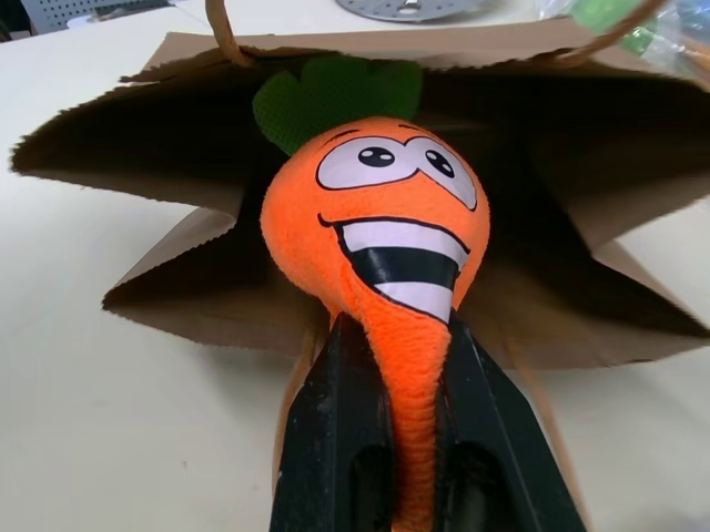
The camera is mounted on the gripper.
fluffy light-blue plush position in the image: No fluffy light-blue plush in this image
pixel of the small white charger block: Not in frame
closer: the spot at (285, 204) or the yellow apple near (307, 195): Not in view
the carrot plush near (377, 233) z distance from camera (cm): 7.9
